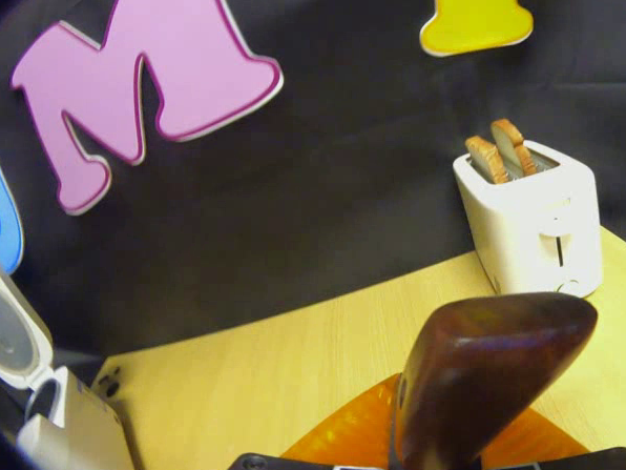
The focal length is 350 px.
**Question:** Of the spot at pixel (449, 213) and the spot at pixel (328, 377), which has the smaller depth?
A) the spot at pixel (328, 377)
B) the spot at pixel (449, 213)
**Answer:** A

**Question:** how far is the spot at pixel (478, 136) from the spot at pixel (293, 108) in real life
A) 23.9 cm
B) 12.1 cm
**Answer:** A

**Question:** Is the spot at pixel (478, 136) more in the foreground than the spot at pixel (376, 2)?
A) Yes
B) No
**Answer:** B

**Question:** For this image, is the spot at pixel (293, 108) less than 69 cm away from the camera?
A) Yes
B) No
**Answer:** A

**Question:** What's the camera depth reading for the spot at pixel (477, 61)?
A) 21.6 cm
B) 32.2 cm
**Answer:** B

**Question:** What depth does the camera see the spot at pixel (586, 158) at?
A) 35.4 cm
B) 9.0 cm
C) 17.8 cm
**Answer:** A

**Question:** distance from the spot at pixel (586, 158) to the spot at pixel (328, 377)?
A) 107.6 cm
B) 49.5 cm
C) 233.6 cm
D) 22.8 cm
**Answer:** B

